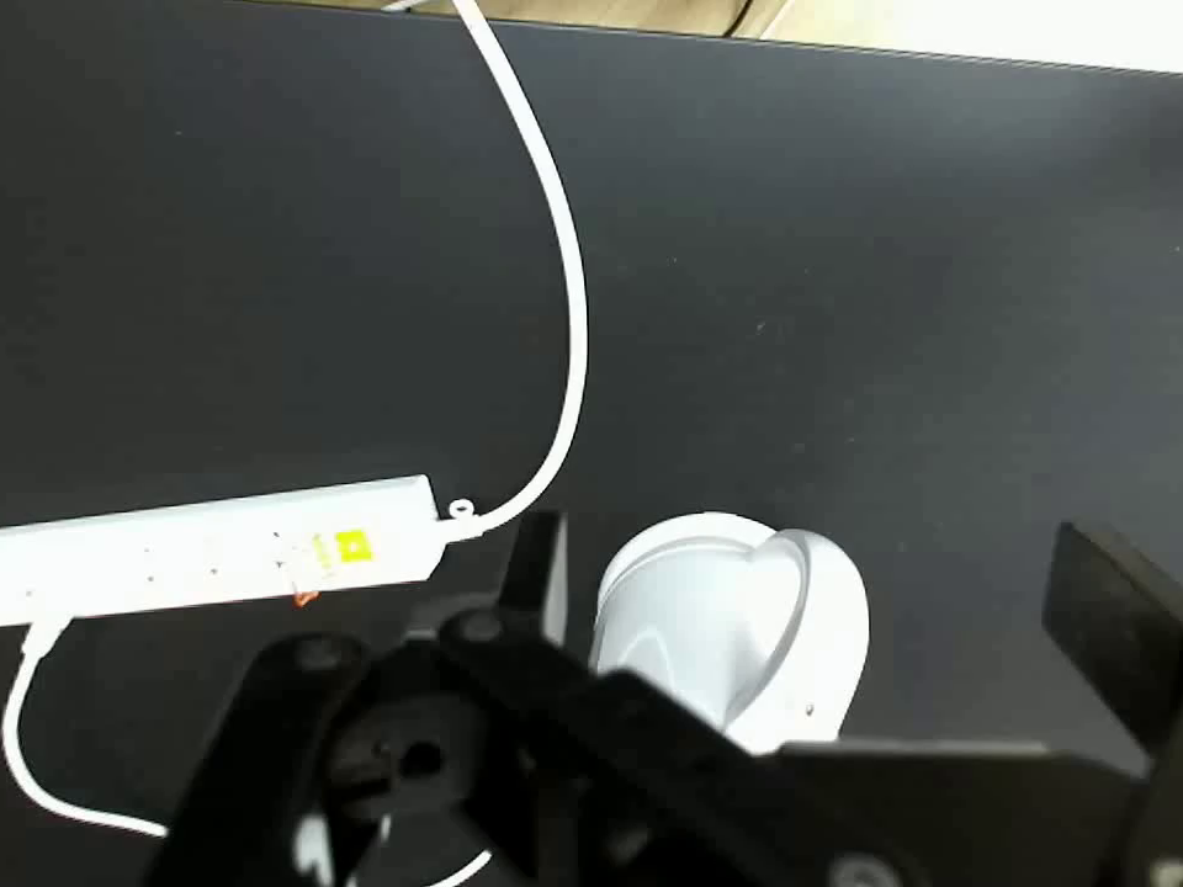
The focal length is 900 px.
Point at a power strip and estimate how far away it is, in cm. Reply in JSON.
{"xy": [333, 537], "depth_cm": 50.9}
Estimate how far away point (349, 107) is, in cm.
44.5
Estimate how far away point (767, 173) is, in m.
0.443
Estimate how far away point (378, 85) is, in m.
0.440
